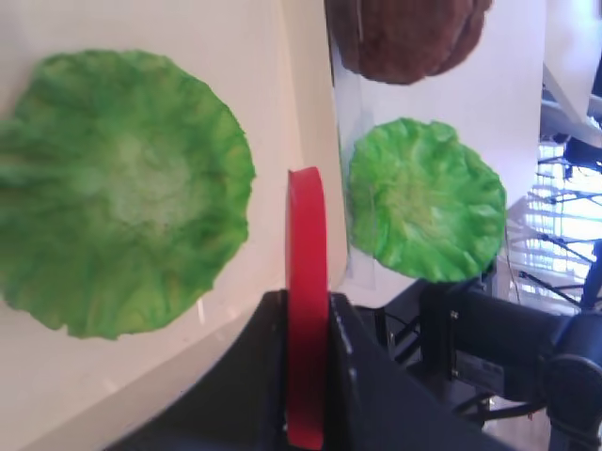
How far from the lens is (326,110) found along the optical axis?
281 mm

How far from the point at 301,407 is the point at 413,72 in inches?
8.36

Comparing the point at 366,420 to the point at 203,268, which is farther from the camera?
the point at 203,268

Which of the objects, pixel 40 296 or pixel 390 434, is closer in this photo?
pixel 390 434

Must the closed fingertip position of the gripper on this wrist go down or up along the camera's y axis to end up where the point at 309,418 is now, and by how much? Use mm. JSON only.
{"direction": "down", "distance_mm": 18}

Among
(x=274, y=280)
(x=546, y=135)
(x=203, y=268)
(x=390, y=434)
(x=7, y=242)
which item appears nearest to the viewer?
(x=390, y=434)

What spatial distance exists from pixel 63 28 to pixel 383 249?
10.07 inches

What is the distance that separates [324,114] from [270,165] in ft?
0.152

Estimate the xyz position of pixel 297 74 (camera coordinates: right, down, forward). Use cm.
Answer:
(-0.3, -7.9, 28.0)

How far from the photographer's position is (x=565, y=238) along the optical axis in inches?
135.23

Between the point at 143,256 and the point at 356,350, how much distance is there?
14.0 centimetres

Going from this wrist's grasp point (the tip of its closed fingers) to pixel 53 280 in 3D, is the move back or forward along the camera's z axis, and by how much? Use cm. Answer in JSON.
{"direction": "forward", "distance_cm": 5.4}

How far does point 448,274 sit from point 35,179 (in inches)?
10.43

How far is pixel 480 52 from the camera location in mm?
474

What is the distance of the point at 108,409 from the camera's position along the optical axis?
0.720 ft

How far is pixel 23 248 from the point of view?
0.166 metres

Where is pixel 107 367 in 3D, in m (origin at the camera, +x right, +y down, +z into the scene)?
(-0.092, 0.077, 0.220)

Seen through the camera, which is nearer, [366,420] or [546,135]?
[366,420]

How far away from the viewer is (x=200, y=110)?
0.687ft

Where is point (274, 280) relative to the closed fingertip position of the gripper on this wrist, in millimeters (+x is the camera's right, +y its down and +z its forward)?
(-19, 20, 175)

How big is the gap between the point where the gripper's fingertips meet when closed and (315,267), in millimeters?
24

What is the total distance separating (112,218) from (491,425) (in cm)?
46.7

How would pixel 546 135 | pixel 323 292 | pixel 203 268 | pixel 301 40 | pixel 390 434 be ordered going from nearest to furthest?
pixel 390 434
pixel 323 292
pixel 203 268
pixel 301 40
pixel 546 135

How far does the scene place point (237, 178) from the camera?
231 mm

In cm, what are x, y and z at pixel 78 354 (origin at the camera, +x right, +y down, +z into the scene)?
(-10.0, 6.7, 20.8)

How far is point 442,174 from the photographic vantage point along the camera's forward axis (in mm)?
307

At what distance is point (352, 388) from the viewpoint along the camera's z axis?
0.074 m
